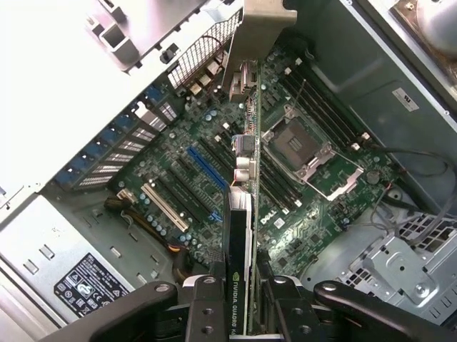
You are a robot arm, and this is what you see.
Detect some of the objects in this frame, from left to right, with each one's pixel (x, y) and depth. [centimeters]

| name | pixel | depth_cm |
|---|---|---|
| black cable | [114, 204] | 33.3 |
| black cable | [183, 263] | 34.0 |
| green motherboard | [190, 164] | 40.1 |

